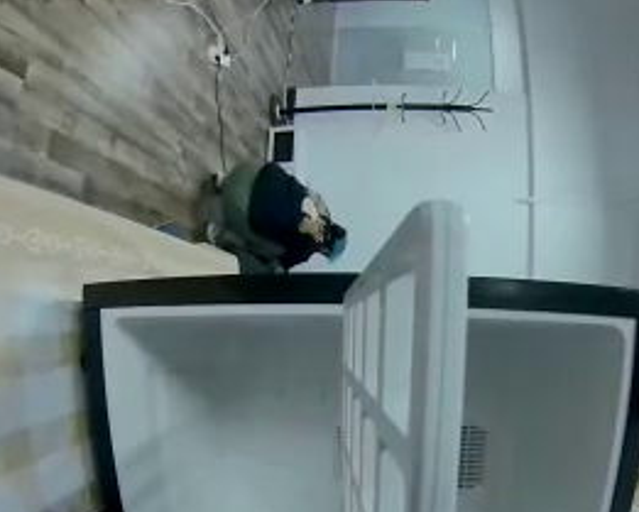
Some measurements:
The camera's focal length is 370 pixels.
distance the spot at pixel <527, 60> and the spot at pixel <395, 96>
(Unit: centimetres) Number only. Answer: 123.9
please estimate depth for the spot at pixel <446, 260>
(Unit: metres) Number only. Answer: 0.070
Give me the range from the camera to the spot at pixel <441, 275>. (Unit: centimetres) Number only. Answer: 7.0
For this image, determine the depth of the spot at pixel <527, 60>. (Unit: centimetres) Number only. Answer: 302.0
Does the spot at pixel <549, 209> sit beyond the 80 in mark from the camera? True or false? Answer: True.
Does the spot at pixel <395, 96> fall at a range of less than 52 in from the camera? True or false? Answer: False.
